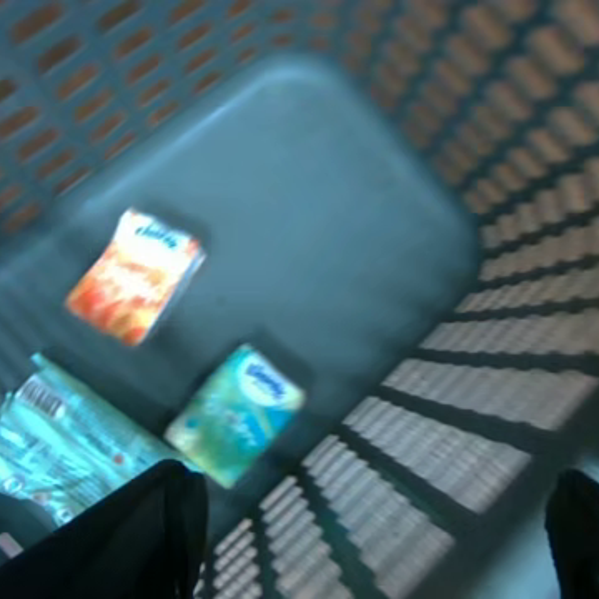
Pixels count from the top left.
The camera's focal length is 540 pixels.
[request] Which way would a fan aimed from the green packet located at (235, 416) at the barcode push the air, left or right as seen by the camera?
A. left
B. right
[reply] A
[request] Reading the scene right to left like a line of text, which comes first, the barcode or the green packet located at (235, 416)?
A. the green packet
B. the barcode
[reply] A
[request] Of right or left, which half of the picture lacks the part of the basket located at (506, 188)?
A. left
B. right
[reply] A
